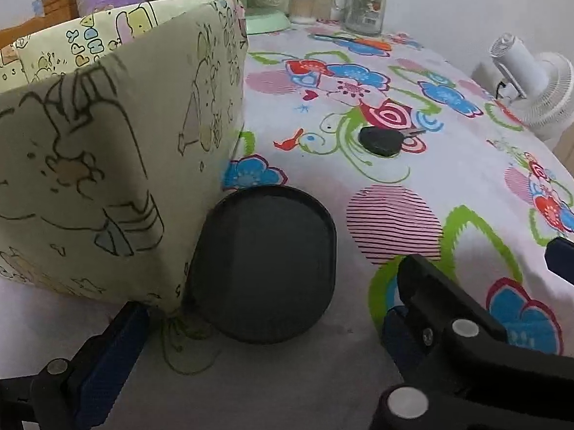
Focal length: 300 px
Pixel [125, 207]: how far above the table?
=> 67 mm
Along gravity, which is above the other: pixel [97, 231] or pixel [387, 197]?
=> Pixel [97, 231]
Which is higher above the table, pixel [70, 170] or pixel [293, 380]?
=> Pixel [70, 170]
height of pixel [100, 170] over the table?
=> 79 mm
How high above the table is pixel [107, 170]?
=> 78 mm
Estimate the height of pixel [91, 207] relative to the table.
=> 68 mm
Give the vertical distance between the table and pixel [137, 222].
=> 62 mm
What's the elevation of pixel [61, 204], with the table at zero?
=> 69 mm
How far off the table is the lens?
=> 114 mm
